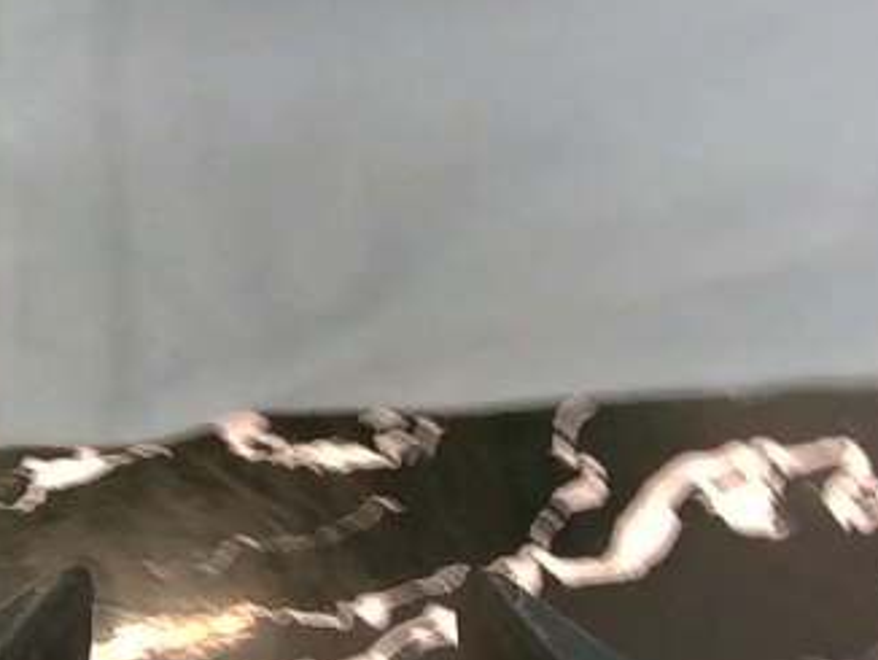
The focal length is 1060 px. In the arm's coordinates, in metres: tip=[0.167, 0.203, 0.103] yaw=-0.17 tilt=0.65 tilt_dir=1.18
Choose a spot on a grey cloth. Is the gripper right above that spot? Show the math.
Grey cloth: at (346, 101)
Spot straight below the gripper: (209, 448)
Error right in the image ≈ 0.031 m
Error up in the image ≈ 0.075 m
Image right, in the arm's axes = (cos(yaw), sin(yaw)) = (cos(-0.17), sin(-0.17)) = (0.986, -0.169)
Image up, in the arm's axes = (-sin(yaw), cos(yaw)) = (0.169, 0.986)
Move = error right × image right + error up × image up = 0.031 × (0.986, -0.169) + 0.075 × (0.169, 0.986) = (0.043, 0.069) m
Target = tip + move = (0.167, 0.203) + (0.043, 0.069) = (0.210, 0.272) m
Distance to move = √(0.043² + 0.069²) = 0.081 m
Lined up (within 0.02 m)? 0.081 ≥ 0.02, so no
